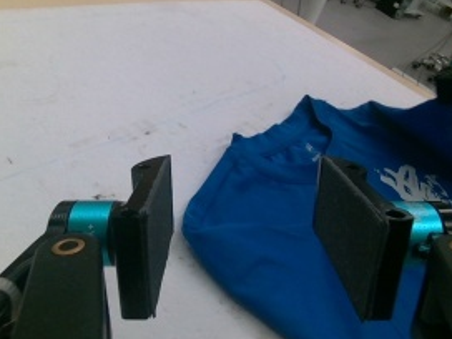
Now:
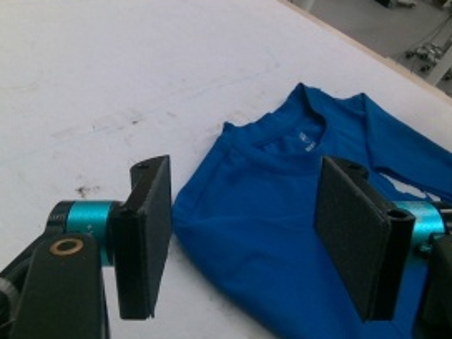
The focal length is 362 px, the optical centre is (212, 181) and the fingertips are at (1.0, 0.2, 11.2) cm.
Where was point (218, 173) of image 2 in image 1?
[228, 182]
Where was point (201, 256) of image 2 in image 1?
[212, 261]
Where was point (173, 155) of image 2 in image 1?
[182, 162]
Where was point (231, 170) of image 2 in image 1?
[240, 179]
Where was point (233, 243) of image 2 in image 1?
[242, 249]
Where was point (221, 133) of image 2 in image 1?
[231, 144]
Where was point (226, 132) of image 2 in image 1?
[235, 142]
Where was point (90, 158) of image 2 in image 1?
[106, 167]
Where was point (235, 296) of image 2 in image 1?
[244, 300]
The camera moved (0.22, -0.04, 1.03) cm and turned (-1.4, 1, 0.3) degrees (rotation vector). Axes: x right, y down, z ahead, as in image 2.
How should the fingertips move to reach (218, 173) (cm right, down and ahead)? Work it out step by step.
Same point in image 1: (228, 182)
Lens distortion: small
Without the rotation = (228, 182) rotated by (1.4, -1, -0.3) degrees = (222, 173)
Parallax in x = 222 - 218 = 4 px, too small to triangulate
Depth by eye ~ 23.9 cm
Right of the camera = (x - centre x) * depth / focal length = (218 - 212) * 23.9 / 362 = 0.4 cm
Down from the camera = (y - centre y) * depth / focal length = (173 - 181) * 23.9 / 362 = -0.5 cm
From the fingertips = (right, down, depth) - fingertips = (0.4, -0.5, 23.9) - (1.0, 0.2, 11.2) = (-0.6, -0.7, 12.7) cm
Between the fingers? no
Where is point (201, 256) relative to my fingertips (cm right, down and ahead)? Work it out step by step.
Same point in image 1: (212, 261)
Lens distortion: small
Without the rotation = (212, 261) rotated by (1.4, -1, -0.3) degrees = (206, 252)
Parallax in x = 206 - 201 = 5 px, too small to triangulate
Depth by eye ~ 18.8 cm
Right of the camera = (x - centre x) * depth / focal length = (201 - 212) * 18.8 / 362 = -0.6 cm
Down from the camera = (y - centre y) * depth / focal length = (256 - 181) * 18.8 / 362 = 3.9 cm
From the fingertips = (right, down, depth) - fingertips = (-0.6, 3.9, 18.8) - (1.0, 0.2, 11.2) = (-1.6, 3.7, 7.6) cm
Between the fingers? no
